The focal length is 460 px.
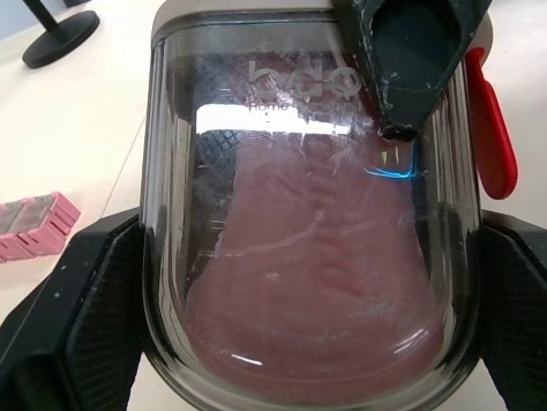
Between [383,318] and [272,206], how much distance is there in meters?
0.027

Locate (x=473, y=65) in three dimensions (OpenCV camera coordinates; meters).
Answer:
(0.038, -0.027, 0.087)

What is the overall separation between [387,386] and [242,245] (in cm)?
3.4

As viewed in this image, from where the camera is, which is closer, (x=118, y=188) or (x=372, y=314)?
(x=372, y=314)

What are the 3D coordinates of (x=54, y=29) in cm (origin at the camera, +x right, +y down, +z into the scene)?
(-28.7, -23.1, 57.9)

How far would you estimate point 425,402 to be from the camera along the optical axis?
7.8 centimetres

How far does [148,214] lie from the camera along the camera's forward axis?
0.084 metres

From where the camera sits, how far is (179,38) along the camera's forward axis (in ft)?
0.285

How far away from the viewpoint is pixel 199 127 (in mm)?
85

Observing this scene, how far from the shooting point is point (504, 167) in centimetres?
8.9

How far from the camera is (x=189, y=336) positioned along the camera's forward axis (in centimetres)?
7.9

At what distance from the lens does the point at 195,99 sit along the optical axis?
8.5 centimetres

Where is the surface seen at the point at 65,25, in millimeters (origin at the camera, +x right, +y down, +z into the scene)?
(-269, -232, 572)

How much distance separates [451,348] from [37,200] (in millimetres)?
252

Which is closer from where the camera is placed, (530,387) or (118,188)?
(530,387)

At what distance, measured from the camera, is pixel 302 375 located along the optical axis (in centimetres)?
7.8

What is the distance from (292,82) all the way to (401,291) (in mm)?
42

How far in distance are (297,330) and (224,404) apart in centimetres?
1.8

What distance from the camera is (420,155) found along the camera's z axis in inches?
3.12

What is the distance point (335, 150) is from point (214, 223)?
25mm
